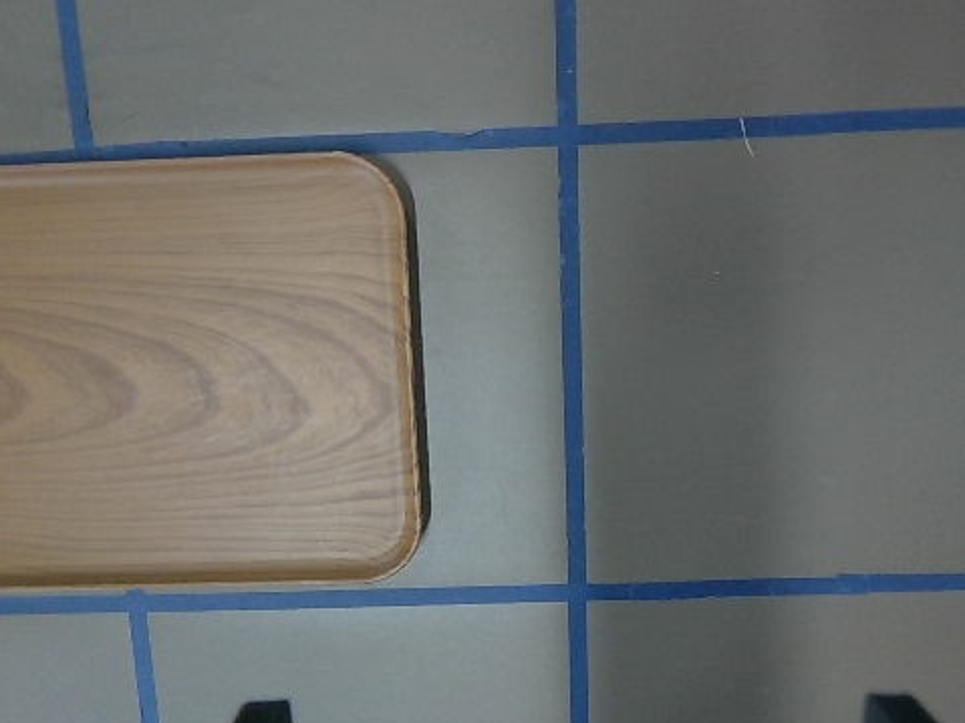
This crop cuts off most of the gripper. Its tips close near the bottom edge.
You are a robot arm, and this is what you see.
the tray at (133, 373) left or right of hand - left
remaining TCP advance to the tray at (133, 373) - 0.334 m
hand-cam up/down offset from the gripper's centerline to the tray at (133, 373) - 0.029 m up
